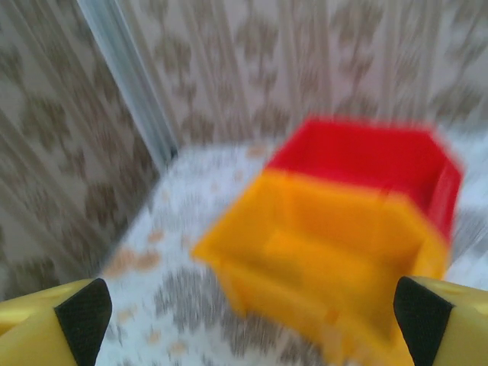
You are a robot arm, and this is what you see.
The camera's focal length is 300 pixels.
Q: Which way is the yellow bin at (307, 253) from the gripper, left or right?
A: Right.
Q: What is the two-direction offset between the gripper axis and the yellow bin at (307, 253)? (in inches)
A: Right 2.4 inches, down 5.2 inches.
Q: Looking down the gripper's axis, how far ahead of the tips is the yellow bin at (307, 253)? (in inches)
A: 7.1 inches.
